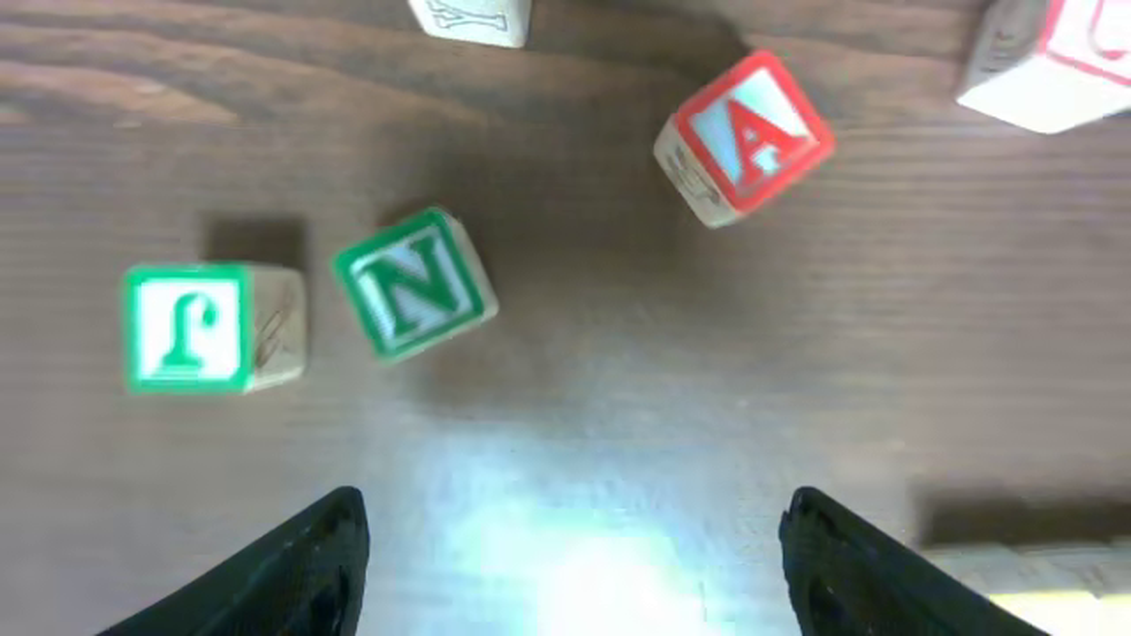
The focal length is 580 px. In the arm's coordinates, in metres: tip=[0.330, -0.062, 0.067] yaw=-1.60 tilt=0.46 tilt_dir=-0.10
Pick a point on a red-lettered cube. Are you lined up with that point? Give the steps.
Red-lettered cube: pixel (744, 140)
Going straight down, the gripper lands at: (557, 433)
Error right in the picture ≈ 0.043 m
Error up in the picture ≈ 0.076 m
Picture right, in the arm's axes = (cos(yaw), sin(yaw)) = (cos(-1.60), sin(-1.60)) = (-0.029, -1.000)
Picture up, in the arm's axes = (-sin(yaw), cos(yaw)) = (1.000, -0.029)
Move = error right × picture right + error up × picture up = 0.043 × (-0.029, -1.000) + 0.076 × (1.000, -0.029) = (0.075, -0.045) m
New position = tip + move = (0.330, -0.062) + (0.075, -0.045) = (0.405, -0.107) m
Length of the move = √(0.075² + (-0.045)²) = 0.087 m
Lined up (within 0.02 m)? 0.087 ≥ 0.02, so no
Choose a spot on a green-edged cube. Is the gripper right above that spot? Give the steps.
Green-edged cube: pixel (410, 274)
Going straight down, the gripper lands at: (557, 433)
Error right in the picture ≈ -0.036 m
Error up in the picture ≈ 0.043 m
Picture right, in the arm's axes = (cos(yaw), sin(yaw)) = (cos(-1.60), sin(-1.60)) = (-0.029, -1.000)
Picture up, in the arm's axes = (-sin(yaw), cos(yaw)) = (1.000, -0.029)
Move = error right × picture right + error up × picture up = -0.036 × (-0.029, -1.000) + 0.043 × (1.000, -0.029) = (0.044, 0.035) m
New position = tip + move = (0.330, -0.062) + (0.044, 0.035) = (0.374, -0.027) m
Length of the move = √(0.044² + 0.035²) = 0.056 m
Lined up (within 0.02 m)? 0.056 ≥ 0.02, so no
